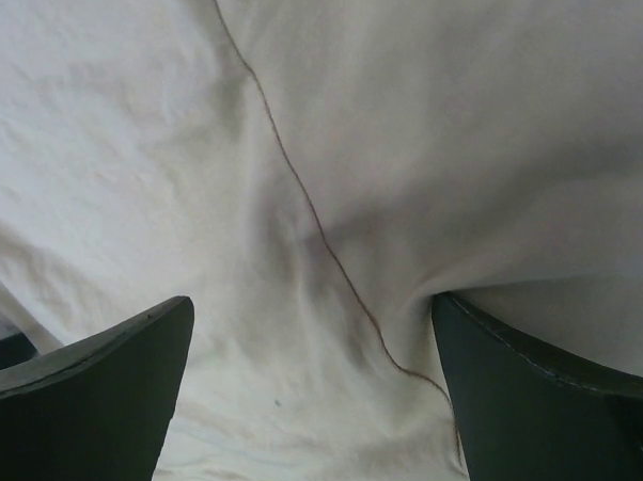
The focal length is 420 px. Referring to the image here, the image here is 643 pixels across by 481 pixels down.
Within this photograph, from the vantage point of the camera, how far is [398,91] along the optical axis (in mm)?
129

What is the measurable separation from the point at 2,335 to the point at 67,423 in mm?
430

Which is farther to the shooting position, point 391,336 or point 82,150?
point 82,150

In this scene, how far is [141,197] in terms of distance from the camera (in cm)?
21.4

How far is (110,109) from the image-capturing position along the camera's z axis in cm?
19.7

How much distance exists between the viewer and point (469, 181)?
130 millimetres

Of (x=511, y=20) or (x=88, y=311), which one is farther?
(x=88, y=311)

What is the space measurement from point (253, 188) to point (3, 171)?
0.20 metres

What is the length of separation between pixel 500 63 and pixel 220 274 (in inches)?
5.96

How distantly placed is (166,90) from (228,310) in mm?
109

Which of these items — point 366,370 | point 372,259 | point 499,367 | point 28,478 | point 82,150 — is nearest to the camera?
point 28,478

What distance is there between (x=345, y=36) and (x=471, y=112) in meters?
0.04

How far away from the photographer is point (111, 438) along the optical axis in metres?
0.09

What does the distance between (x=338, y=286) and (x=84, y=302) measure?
0.705 feet

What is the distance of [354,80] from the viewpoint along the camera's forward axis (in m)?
0.14

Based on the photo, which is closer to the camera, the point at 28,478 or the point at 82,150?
the point at 28,478

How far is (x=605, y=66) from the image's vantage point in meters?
0.10

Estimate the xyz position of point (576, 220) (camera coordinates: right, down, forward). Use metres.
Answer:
(0.073, -0.006, 0.119)

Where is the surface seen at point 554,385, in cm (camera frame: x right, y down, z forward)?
(4.0, 2.5, 7.0)

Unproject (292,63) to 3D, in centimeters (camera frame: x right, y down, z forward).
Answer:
(-1.0, -6.0, 14.3)

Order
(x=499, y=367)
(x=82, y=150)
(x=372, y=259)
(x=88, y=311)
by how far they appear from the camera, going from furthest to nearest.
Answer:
1. (x=88, y=311)
2. (x=82, y=150)
3. (x=372, y=259)
4. (x=499, y=367)

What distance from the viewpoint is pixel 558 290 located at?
0.13 metres

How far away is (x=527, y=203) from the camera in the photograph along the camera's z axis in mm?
124
